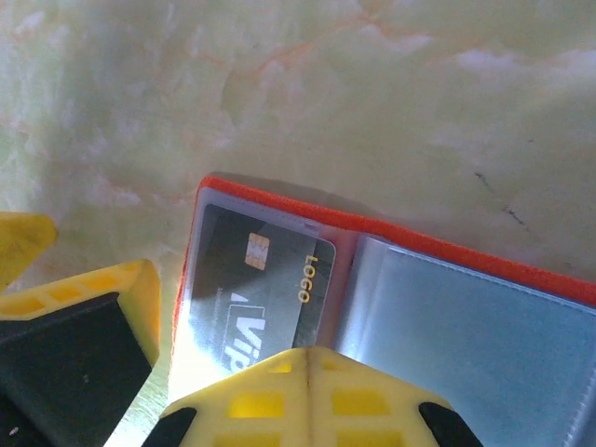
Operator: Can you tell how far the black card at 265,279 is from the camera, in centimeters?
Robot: 12.4
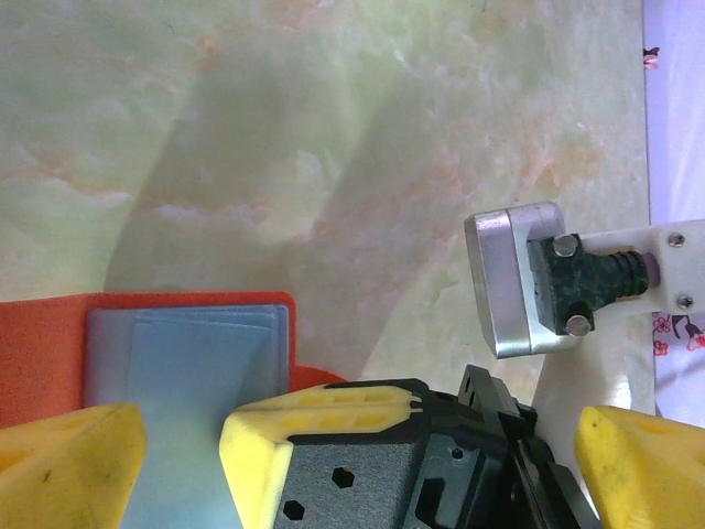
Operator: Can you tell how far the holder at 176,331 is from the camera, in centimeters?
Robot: 14.2
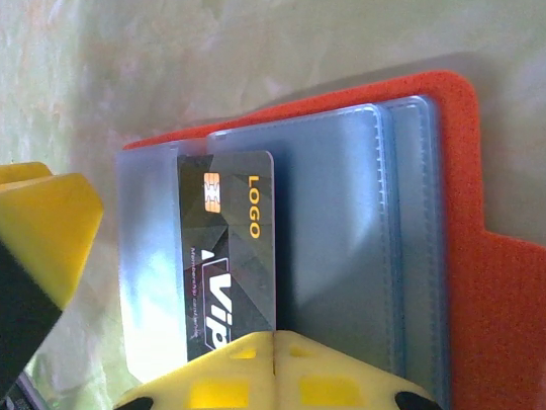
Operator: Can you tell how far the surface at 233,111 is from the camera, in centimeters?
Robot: 12.4
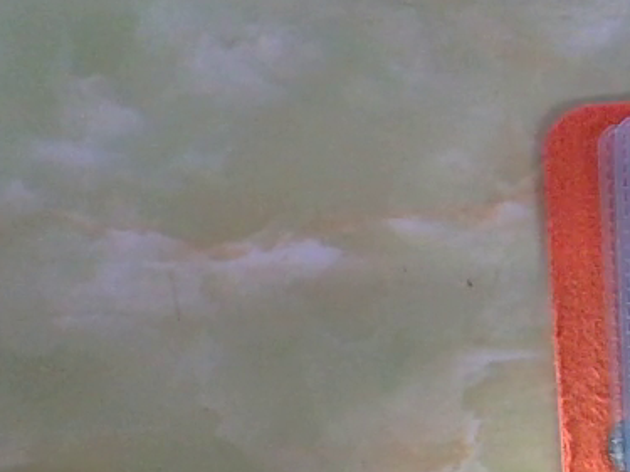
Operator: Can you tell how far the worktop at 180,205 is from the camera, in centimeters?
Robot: 10.0
